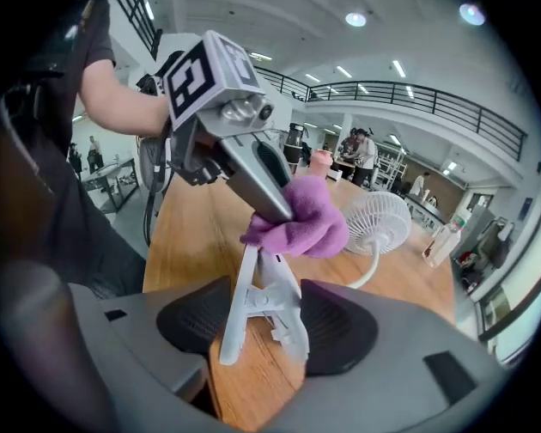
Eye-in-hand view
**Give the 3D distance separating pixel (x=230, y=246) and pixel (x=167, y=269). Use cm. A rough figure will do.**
11

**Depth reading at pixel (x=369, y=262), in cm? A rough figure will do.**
24

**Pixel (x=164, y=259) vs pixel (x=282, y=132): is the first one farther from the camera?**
no

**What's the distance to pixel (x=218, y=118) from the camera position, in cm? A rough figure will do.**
9

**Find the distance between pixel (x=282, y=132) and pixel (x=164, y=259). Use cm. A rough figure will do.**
277

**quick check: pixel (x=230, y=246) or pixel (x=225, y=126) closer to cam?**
pixel (x=225, y=126)

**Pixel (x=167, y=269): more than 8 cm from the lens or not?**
yes

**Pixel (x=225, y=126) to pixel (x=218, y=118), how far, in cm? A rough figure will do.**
1

